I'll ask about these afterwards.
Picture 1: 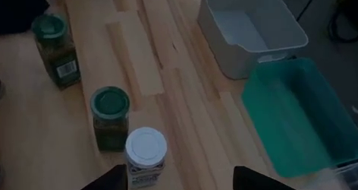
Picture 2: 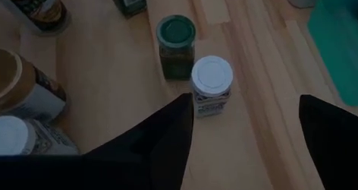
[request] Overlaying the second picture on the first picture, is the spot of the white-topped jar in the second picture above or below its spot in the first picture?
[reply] above
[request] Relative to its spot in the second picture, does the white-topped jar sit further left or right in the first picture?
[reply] left
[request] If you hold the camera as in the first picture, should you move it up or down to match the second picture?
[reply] down
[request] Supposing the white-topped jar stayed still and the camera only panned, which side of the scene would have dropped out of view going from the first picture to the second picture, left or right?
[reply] right
